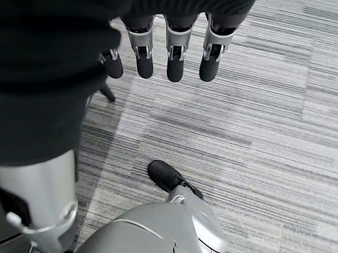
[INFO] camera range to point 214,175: 62.3 cm.
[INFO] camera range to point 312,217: 59.3 cm.
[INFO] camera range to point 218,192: 61.3 cm.
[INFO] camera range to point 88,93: 6.9 cm.
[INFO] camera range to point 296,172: 62.0 cm.
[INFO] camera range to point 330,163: 62.5 cm.
